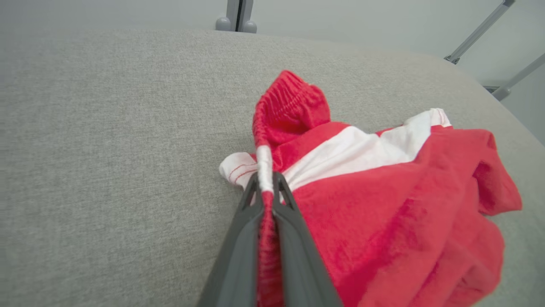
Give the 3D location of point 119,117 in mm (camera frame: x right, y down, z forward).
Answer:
(-116, -33, 153)

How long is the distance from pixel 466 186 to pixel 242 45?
271 millimetres

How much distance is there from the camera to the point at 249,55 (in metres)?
0.25

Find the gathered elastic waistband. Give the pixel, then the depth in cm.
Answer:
(289, 97), 12.0 cm

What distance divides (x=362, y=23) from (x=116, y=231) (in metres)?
0.85

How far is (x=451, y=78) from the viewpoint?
40.3 centimetres

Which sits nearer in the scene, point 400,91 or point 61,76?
point 61,76

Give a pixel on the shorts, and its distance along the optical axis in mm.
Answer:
(404, 222), 122 mm

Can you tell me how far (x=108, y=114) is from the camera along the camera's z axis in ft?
0.50

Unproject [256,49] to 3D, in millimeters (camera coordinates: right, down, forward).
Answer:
(-22, -142, 262)

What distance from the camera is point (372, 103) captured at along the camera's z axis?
25.1 cm

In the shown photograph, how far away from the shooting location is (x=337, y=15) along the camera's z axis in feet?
2.08

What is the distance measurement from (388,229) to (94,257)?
0.16 m

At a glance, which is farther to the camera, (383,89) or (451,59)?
(451,59)

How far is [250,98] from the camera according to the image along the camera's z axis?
0.654ft

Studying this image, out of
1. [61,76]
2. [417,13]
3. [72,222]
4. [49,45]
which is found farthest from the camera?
[417,13]

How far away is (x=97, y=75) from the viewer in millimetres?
173

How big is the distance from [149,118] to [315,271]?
16.1 centimetres

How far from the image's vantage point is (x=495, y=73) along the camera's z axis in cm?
123.4
